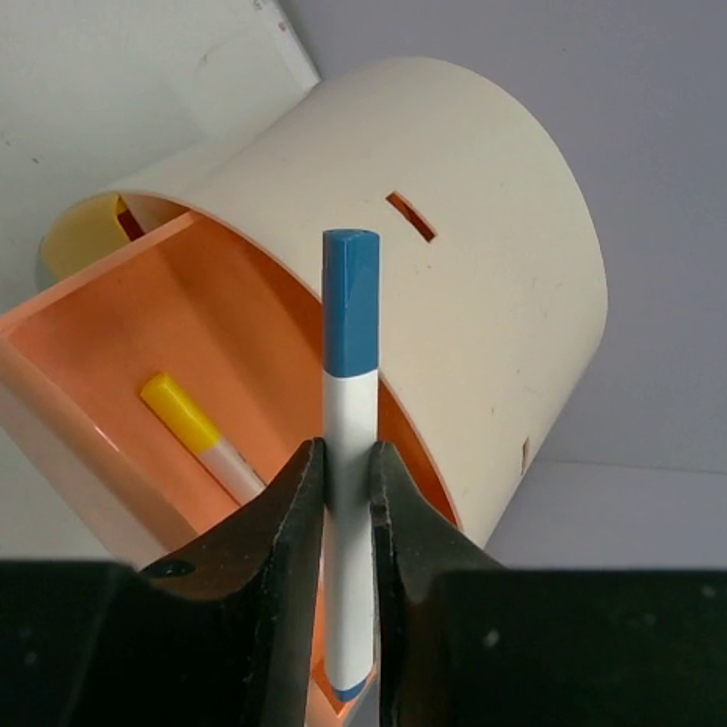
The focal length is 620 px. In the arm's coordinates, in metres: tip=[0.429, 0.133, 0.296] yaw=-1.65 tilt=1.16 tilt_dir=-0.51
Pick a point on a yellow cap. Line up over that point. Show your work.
Yellow cap: at (163, 395)
Spot straight below the gripper: (165, 449)
Offset right in the image ≈ -0.004 m
Offset up in the image ≈ 0.019 m
Image right, in the arm's axes = (cos(yaw), sin(yaw)) = (cos(-1.65), sin(-1.65)) = (-0.079, -0.997)
Image up, in the arm's axes = (-sin(yaw), cos(yaw)) = (0.997, -0.079)
Move = offset right × image right + offset up × image up = -0.004 × (-0.079, -0.997) + 0.019 × (0.997, -0.079) = (0.019, 0.002) m
New position = tip + move = (0.429, 0.133) + (0.019, 0.002) = (0.448, 0.135) m
Length of the move = √(0.019² + 0.002²) = 0.019 m
Lined up before the move (within 0.02 m)? 0.019 < 0.02, so yes
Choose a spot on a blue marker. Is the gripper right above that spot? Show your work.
Blue marker: at (351, 265)
Spot straight below the gripper: (165, 449)
Offset right in the image ≈ -0.020 m (as if seen from straight overhead; perspective puts the point's pixel right of the landing spot)
Offset up in the image ≈ 0.038 m
Image right, in the arm's axes = (cos(yaw), sin(yaw)) = (cos(-1.65), sin(-1.65)) = (-0.079, -0.997)
Image up, in the arm's axes = (-sin(yaw), cos(yaw)) = (0.997, -0.079)
Move = offset right × image right + offset up × image up = -0.020 × (-0.079, -0.997) + 0.038 × (0.997, -0.079) = (0.039, 0.017) m
New position = tip + move = (0.429, 0.133) + (0.039, 0.017) = (0.468, 0.150) m
Length of the move = √(0.039² + 0.017²) = 0.043 m
Lined up (within 0.02 m)? 0.043 ≥ 0.02, so no
